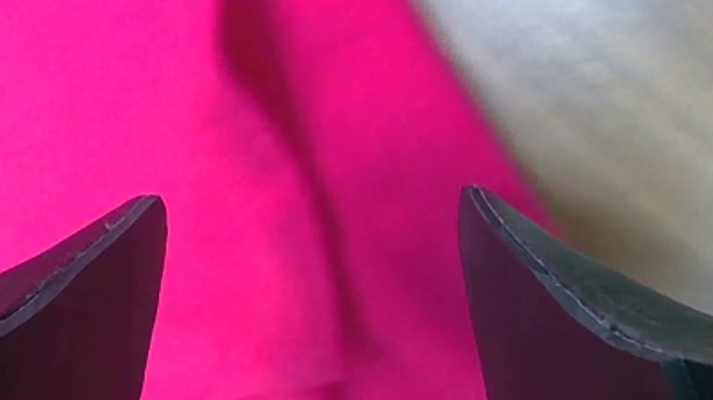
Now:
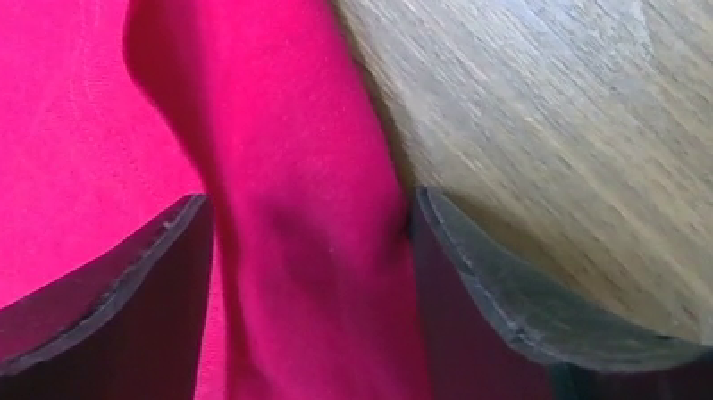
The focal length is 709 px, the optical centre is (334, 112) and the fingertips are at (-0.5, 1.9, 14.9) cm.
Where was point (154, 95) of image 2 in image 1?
[245, 87]
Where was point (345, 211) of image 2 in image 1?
[444, 180]
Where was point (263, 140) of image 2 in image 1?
[354, 118]
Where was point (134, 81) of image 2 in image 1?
[226, 75]
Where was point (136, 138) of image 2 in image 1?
[230, 125]
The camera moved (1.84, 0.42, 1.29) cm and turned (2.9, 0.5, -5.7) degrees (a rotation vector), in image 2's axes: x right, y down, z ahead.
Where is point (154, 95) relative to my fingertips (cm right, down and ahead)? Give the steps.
In image 1: (245, 87)
Lens distortion: small
Corrected for the turn = (245, 87) rotated by (-2.9, -0.5, 5.7) degrees = (240, 114)
Shift in x = 240 - 154 = 86 px
Pixels from centre = 240 - 334 = -94 px
Depth = (focal length · move right - pixels from centre · move ahead) / shift = (709 · 1.84 - (-94) · 1.29) / 86 = (1304.56 - (-121.26)) / 86 = 1425.82 / 86 = 16.6 cm
Right of the camera = (x - centre x) · depth / focal length = (154 - 334) · 16.6 / 709 = -4.2 cm
Down from the camera = (y - centre y) · depth / focal length = (95 - 112) · 16.6 / 709 = -0.4 cm
Offset = (right, down, depth) - fingertips = (-4.2, -0.4, 16.6) - (-0.5, 1.9, 14.9) = (-3.7, -2.3, 1.7) cm
Between the fingers? no
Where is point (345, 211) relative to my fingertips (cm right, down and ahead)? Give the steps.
In image 1: (444, 180)
Lens distortion: small
Corrected for the turn = (444, 180) rotated by (-2.9, -0.5, 5.7) degrees = (429, 227)
Shift in x = 429 - 345 = 84 px
Pixels from centre = 429 - 334 = 95 px
Depth = (focal length · move right - pixels from centre · move ahead) / shift = (709 · 1.84 - 95 · 1.29) / 84 = (1304.56 - 122.55) / 84 = 1182.01 / 84 = 14.1 cm
Right of the camera = (x - centre x) · depth / focal length = (345 - 334) · 14.1 / 709 = 0.2 cm
Down from the camera = (y - centre y) · depth / focal length = (211 - 112) · 14.1 / 709 = 2.0 cm
Offset = (right, down, depth) - fingertips = (0.2, 2.0, 14.1) - (-0.5, 1.9, 14.9) = (0.7, 0.1, -0.8) cm
Between the fingers? yes
